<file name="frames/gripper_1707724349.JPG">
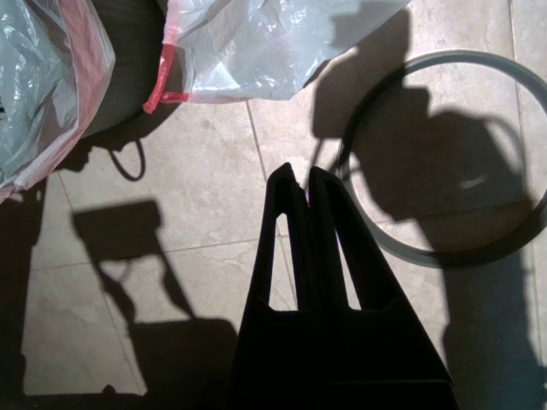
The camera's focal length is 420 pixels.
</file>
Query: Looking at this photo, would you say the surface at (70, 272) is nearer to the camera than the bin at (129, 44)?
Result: no
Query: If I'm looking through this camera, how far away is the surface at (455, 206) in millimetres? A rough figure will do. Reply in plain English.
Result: From the viewpoint of this photo, the surface at (455, 206) is 508mm away.
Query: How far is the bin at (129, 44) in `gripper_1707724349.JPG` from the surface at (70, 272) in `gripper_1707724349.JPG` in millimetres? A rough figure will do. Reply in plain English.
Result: The estimated distance from the surface at (70, 272) in `gripper_1707724349.JPG` to the bin at (129, 44) in `gripper_1707724349.JPG` is 401mm.
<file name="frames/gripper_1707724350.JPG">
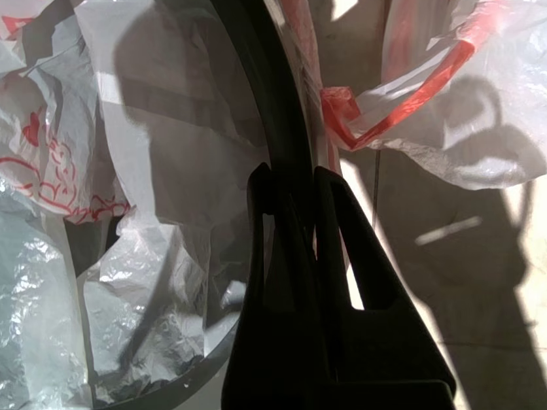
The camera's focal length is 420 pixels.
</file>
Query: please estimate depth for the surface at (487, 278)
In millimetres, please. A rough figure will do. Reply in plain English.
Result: Along the camera's viewing axis, the surface at (487, 278) is 425mm out.
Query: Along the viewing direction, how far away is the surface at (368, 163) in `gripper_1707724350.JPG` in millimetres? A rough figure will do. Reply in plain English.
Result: The distance between the lens and the surface at (368, 163) in `gripper_1707724350.JPG` is 395mm.
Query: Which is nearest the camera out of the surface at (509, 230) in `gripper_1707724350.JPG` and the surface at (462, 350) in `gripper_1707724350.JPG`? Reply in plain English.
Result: In the depth comparison of the surface at (509, 230) in `gripper_1707724350.JPG` and the surface at (462, 350) in `gripper_1707724350.JPG`, the closer one is the surface at (509, 230) in `gripper_1707724350.JPG`.
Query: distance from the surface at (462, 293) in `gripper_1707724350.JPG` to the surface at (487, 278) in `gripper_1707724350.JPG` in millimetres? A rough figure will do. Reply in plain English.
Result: The segment joining the surface at (462, 293) in `gripper_1707724350.JPG` and the surface at (487, 278) in `gripper_1707724350.JPG` has a length of 30mm.
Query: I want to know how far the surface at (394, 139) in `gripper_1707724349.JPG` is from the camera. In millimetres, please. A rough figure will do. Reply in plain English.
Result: The depth of the surface at (394, 139) in `gripper_1707724349.JPG` is 498mm.
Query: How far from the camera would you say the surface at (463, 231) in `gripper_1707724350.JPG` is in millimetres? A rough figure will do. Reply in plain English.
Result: The camera sees the surface at (463, 231) in `gripper_1707724350.JPG` at a depth of 407mm.
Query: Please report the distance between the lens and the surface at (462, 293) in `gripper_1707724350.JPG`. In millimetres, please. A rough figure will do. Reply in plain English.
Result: The surface at (462, 293) in `gripper_1707724350.JPG` sits 437mm from the camera.
